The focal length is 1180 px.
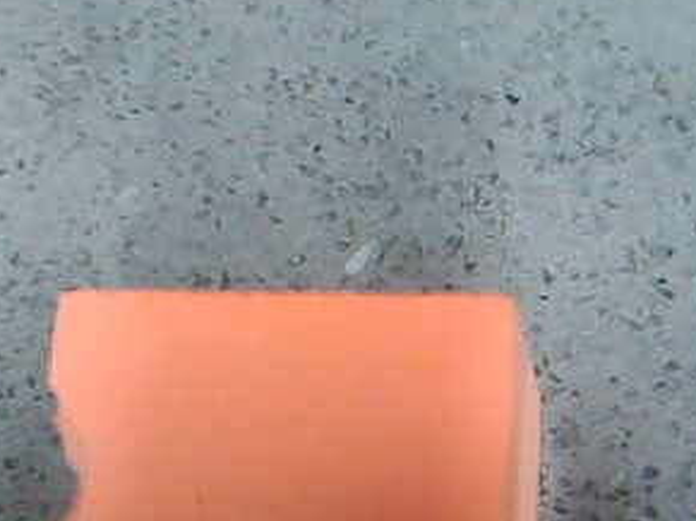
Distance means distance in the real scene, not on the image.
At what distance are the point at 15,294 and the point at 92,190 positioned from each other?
0.92 inches

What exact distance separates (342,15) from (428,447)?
0.116 metres

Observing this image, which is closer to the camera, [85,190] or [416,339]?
[416,339]

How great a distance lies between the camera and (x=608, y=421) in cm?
18.9

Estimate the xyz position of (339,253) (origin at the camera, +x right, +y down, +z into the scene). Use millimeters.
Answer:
(-1, -1, 206)

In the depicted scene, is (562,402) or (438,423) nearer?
(438,423)

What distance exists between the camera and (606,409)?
0.189m

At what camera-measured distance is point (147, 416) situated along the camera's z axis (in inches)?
5.14

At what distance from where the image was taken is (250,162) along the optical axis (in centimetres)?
21.4

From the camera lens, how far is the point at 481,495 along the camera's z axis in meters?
0.122

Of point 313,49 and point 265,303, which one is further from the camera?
point 313,49

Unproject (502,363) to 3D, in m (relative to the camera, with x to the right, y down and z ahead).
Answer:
(0.017, 0.011, 0.127)

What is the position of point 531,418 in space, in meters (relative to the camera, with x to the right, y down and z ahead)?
(0.024, 0.021, 0.154)

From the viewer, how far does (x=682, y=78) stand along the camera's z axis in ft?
0.674

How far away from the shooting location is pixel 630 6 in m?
0.211

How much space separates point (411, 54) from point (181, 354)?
0.331ft

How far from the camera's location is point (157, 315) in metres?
0.134

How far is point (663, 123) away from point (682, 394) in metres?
0.047

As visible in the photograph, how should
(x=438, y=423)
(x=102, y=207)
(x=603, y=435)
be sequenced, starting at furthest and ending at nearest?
(x=102, y=207) > (x=603, y=435) > (x=438, y=423)

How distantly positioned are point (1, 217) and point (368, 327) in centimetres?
11.2

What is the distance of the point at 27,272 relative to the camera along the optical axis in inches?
8.44

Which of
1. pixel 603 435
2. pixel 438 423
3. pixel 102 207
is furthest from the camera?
pixel 102 207
